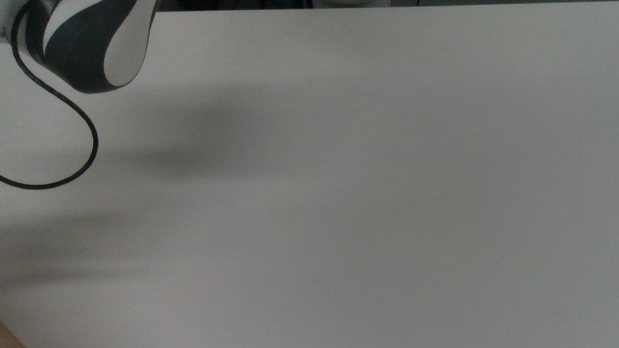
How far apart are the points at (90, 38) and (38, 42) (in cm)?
5.7
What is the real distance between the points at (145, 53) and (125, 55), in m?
0.04
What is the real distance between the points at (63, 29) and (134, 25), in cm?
6.3
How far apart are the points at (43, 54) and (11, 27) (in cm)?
3.8
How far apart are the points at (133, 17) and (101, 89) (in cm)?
8.1
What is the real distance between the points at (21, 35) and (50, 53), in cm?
3.5
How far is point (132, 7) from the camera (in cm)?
61.3
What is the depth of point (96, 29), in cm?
58.9
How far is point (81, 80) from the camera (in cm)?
61.4
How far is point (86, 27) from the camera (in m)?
0.59
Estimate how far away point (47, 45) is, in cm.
59.8
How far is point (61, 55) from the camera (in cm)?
59.7
